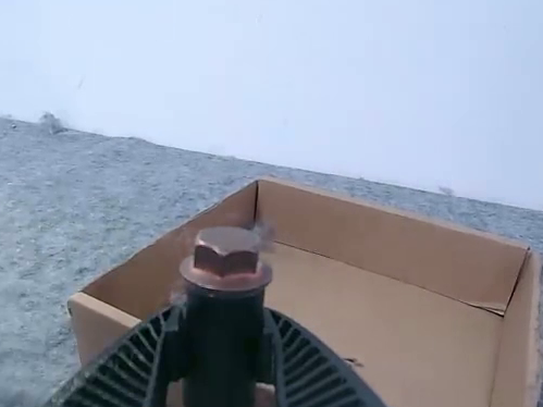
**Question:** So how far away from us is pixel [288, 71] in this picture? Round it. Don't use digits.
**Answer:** Forty-four centimetres

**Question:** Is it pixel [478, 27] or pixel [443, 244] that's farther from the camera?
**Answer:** Pixel [478, 27]

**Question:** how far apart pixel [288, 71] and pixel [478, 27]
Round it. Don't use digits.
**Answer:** Fifteen centimetres

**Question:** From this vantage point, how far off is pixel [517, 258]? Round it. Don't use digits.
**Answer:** Twenty-six centimetres

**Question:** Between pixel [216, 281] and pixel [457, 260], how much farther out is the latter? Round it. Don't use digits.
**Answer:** Seventeen centimetres

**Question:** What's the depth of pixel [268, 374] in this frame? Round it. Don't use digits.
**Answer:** Eleven centimetres

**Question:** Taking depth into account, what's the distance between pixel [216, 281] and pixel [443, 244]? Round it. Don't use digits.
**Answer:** Twenty centimetres

